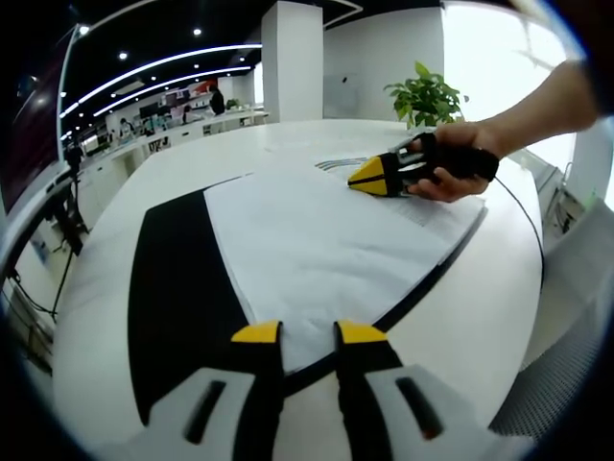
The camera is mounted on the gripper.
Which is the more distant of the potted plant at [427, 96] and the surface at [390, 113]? The surface at [390, 113].
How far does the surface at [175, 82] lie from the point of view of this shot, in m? 3.93m.
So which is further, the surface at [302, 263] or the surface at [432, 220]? The surface at [432, 220].
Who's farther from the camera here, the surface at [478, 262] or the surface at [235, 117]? The surface at [235, 117].
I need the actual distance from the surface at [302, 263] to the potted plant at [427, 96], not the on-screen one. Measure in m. 0.90m.
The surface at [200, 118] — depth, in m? 2.87m.
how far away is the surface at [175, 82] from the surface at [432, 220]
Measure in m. 7.31m.
